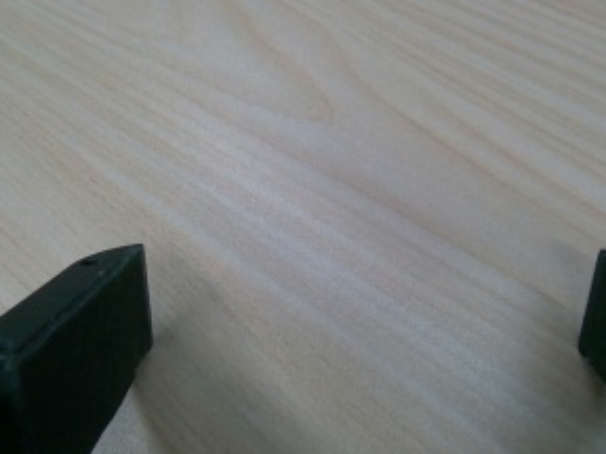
Between the spot at (514, 91) and the spot at (175, 440), the nearer to the camera turns out to be the spot at (175, 440).
The direct distance between the spot at (175, 440) and the spot at (571, 267) works out to 4 inches.
Looking through the camera, the spot at (417, 160) is about 5 inches away.
From the viewpoint of this photo, the spot at (571, 267) is 4 inches away.
